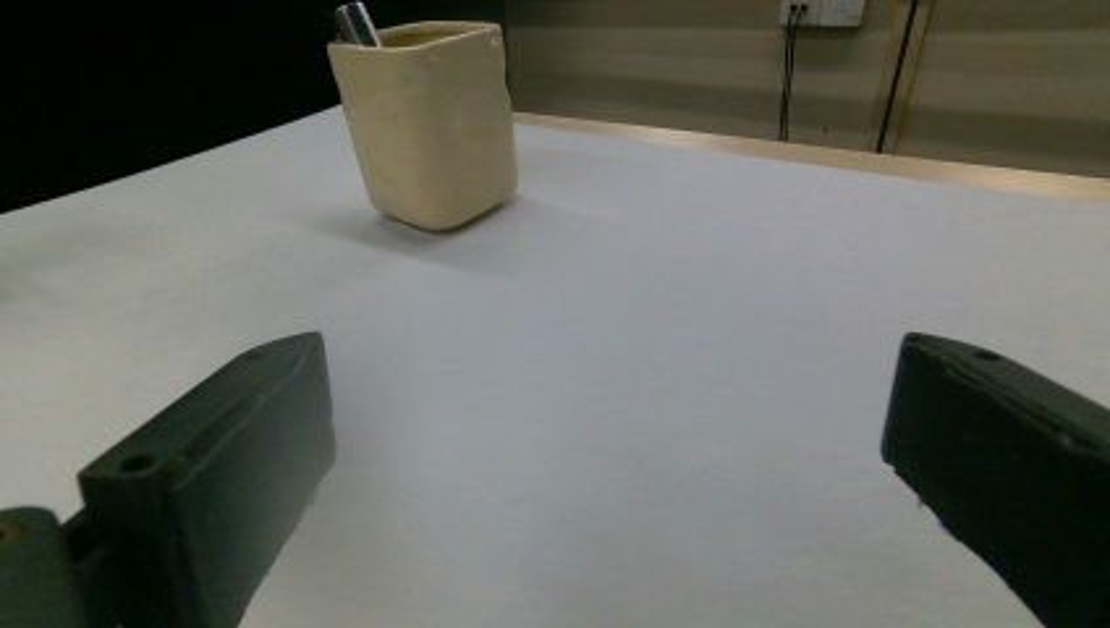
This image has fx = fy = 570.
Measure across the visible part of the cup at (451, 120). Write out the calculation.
Physical size ≈ 9.7 cm
Opposite edges: (354, 145), (509, 106)
Size in pixels = sqrt((509 - 354)^2 + (145 - 106)^2) = 160 px
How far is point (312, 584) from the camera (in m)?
0.17
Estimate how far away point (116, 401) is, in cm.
24.4
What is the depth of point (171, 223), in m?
0.41
